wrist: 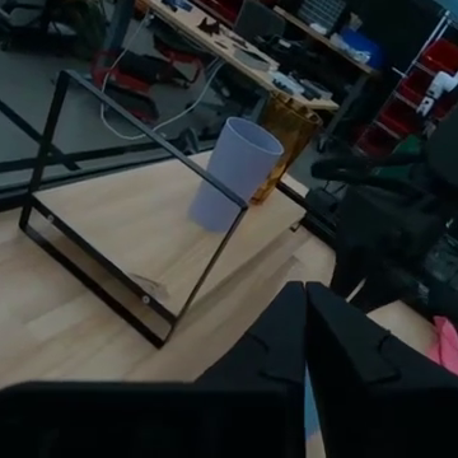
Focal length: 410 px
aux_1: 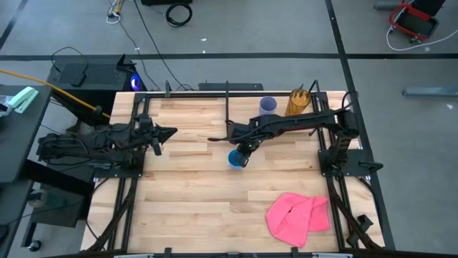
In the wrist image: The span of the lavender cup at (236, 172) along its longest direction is 14.4cm.
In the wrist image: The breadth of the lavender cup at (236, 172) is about 6.9cm.
